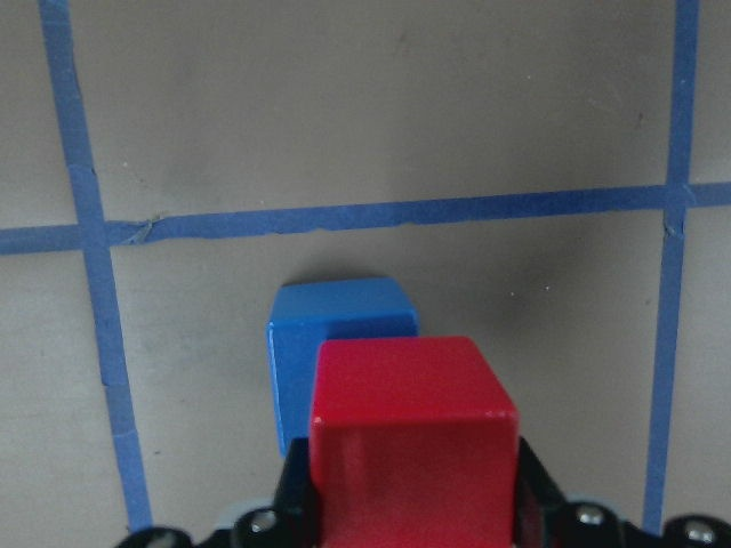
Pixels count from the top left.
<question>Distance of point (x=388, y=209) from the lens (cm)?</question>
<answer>The camera is 21.3cm from point (x=388, y=209).</answer>
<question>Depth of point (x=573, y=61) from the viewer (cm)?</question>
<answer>I'd say 20.8cm.</answer>
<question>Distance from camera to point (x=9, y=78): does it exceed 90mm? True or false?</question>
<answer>True.</answer>
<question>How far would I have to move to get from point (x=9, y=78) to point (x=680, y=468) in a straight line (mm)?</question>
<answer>Looks like 331mm.</answer>
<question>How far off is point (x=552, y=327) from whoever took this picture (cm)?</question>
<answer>Depth: 23.1cm.</answer>
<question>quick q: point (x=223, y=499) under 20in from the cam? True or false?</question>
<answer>True.</answer>
